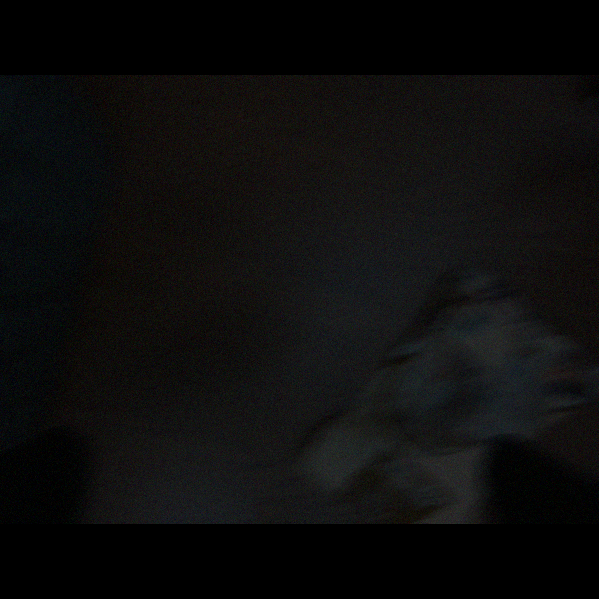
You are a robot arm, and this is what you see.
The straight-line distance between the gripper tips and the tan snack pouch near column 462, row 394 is 11.7 in.
